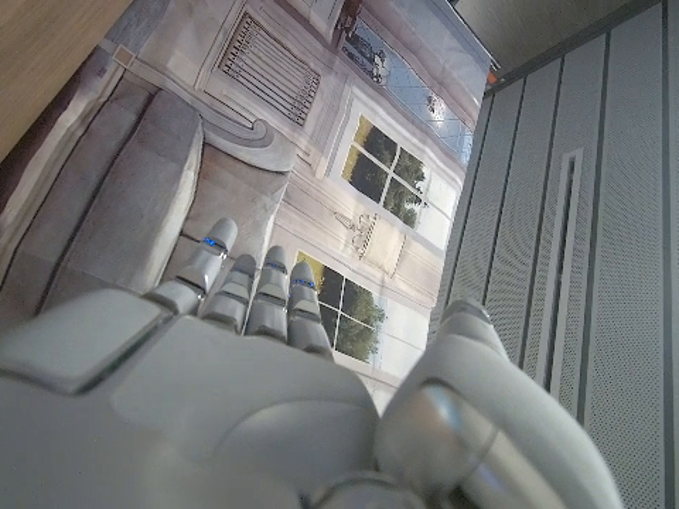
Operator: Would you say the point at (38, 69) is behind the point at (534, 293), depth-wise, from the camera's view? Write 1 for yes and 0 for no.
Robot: 0
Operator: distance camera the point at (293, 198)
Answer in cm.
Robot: About 62.8cm.
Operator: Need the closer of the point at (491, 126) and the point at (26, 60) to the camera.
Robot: the point at (26, 60)
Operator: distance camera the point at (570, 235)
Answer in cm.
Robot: The point at (570, 235) sits about 137.9cm away.
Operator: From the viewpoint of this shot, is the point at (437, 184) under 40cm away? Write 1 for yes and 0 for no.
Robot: 0
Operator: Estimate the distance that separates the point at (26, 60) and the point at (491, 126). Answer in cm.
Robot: Estimated: 215.2cm.
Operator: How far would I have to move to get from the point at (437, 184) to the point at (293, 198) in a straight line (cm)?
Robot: About 43.9cm apart.
